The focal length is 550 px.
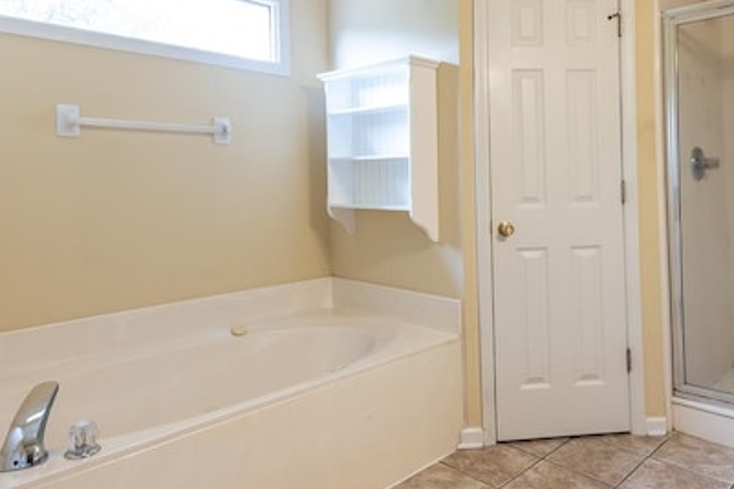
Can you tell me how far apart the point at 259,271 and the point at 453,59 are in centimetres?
137

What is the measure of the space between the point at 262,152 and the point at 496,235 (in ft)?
3.99

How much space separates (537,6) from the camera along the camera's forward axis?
222cm

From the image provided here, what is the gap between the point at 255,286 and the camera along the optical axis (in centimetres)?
276

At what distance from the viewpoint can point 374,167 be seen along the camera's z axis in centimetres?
270

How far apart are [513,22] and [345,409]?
1.69 m

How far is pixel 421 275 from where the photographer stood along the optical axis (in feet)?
8.25

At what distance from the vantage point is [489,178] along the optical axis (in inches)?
89.9

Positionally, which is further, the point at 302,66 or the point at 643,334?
the point at 302,66

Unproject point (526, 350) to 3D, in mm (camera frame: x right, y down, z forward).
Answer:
(698, 459, 2348)

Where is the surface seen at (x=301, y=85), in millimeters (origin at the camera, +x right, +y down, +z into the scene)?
(-333, -830, 2845)

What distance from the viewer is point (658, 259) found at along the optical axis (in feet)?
7.52

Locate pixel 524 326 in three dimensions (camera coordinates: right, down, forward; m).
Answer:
(0.69, 0.36, 2.34)

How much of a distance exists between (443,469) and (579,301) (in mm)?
901

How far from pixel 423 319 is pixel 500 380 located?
42 centimetres

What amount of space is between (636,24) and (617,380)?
154cm

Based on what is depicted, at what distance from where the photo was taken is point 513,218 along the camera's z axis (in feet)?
7.54

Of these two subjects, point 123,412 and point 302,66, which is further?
point 302,66

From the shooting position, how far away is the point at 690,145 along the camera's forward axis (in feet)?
7.83

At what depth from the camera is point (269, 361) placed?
8.41ft
